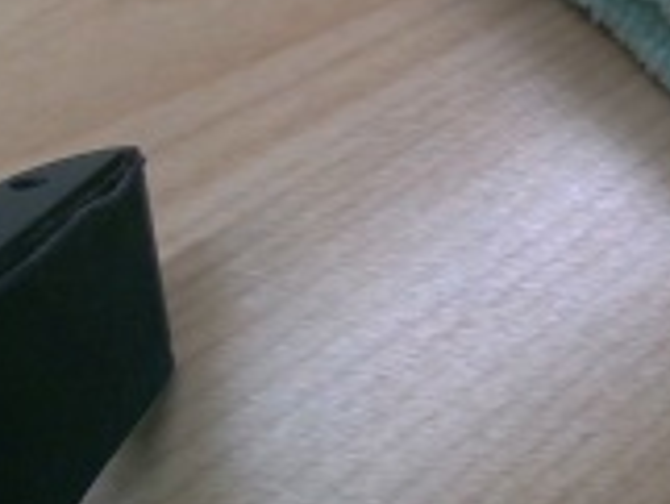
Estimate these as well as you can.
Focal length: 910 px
**Guess how far pixel x=522, y=439 is from the lens.**
3.7 in

**Guess how far pixel x=647, y=464 is from the lens.**
3.6 in

**Guess how far pixel x=110, y=122 is from the lens.**
4.5 in

